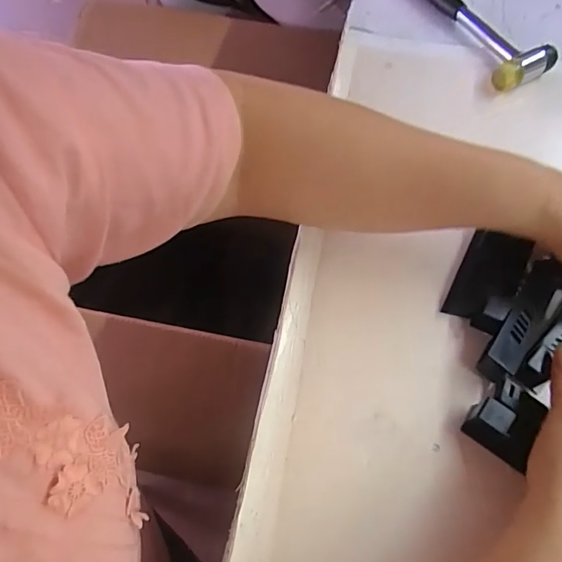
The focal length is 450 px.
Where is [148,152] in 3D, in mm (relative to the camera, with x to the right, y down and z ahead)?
(-65, -60, 230)

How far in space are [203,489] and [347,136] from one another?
0.837 metres

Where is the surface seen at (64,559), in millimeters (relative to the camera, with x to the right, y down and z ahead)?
(-103, 133, 193)

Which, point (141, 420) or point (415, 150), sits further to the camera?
point (141, 420)

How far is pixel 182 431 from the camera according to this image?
0.584 meters

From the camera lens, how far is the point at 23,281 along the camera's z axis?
18.8 centimetres

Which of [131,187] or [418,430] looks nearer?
[131,187]

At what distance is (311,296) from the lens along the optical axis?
0.342 m

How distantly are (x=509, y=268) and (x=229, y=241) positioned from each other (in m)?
0.455

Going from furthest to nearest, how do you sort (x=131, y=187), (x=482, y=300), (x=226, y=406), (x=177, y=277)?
1. (x=177, y=277)
2. (x=226, y=406)
3. (x=482, y=300)
4. (x=131, y=187)

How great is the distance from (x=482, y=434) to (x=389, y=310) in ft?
0.350

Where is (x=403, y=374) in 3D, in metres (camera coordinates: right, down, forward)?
(0.086, 0.069, 0.312)

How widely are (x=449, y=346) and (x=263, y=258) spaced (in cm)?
44.5

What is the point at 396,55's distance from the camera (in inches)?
19.03

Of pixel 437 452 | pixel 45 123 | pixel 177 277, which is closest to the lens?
pixel 45 123

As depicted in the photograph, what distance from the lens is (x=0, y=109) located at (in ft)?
0.583

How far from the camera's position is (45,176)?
0.629 feet

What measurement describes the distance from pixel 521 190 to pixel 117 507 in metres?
0.302

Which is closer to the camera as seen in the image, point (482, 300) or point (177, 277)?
point (482, 300)

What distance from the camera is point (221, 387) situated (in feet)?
1.936

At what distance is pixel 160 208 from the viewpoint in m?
0.256

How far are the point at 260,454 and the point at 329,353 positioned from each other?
3.45 inches

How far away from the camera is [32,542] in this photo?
18.6 centimetres
